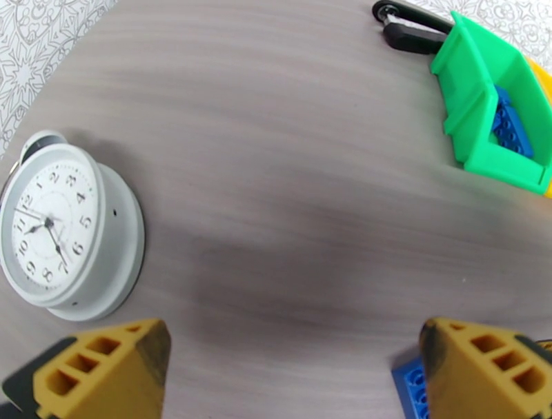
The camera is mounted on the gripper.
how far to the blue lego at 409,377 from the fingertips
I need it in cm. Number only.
11.1
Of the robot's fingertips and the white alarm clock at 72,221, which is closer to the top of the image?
the white alarm clock at 72,221
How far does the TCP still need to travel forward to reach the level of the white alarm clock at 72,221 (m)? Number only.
0.049
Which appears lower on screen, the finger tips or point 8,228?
the finger tips
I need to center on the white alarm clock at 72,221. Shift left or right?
left
